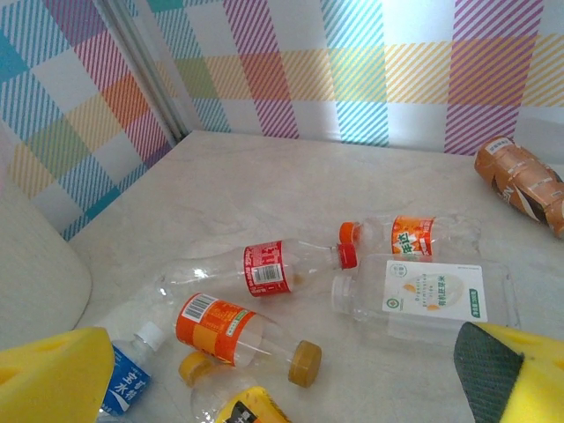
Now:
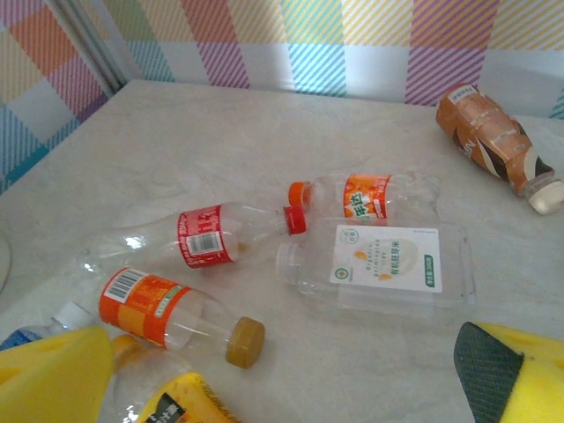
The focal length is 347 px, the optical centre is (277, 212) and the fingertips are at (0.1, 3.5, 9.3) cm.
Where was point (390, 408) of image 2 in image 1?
out of view
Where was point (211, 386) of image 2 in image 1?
[276, 399]
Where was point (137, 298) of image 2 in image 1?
[210, 319]
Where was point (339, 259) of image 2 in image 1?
[390, 290]
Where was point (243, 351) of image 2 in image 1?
[304, 371]
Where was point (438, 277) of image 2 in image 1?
[483, 308]
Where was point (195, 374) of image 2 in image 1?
[261, 388]
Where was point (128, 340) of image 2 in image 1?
[200, 356]
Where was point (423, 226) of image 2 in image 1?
[467, 263]
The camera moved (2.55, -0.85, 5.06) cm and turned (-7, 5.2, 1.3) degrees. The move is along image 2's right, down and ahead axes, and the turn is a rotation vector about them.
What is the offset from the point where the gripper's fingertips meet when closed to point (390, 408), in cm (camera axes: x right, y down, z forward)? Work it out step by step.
Match in image 1: out of view, so can't triangulate
Depth ≈ 26.7 cm
Right of the camera ≈ 8.8 cm
Down from the camera ≈ 15.2 cm
Offset = (right, down, depth) - fingertips = (8.8, 15.2, 26.7) - (0.1, 3.5, 9.3) = (8.7, 11.7, 17.4) cm
If I closed now, would that point be between the fingertips? no
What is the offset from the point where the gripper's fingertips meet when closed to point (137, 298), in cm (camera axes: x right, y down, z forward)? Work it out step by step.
Match in image 1: (210, 319)
Lens distortion: small
Corrected for the turn = (210, 319) rotated by (7, -5.2, -1.3) degrees = (181, 278)
Disparity in x = 181 - 137 = 44 px
Pixels from centre = 181 - 277 = -96 px
Depth = (focal length · move right - pixels from centre · move ahead) / disparity = (347 · 2.55 - (-96) · 5.06) / 44 = (884.85 - (-485.76)) / 44 = 1370.61 / 44 = 31.2 cm
Right of the camera ≈ -12.7 cm
Down from the camera ≈ 7.7 cm
Offset = (right, down, depth) - fingertips = (-12.7, 7.7, 31.2) - (0.1, 3.5, 9.3) = (-12.8, 4.2, 21.9) cm
If I closed now, would that point be between the fingertips? no
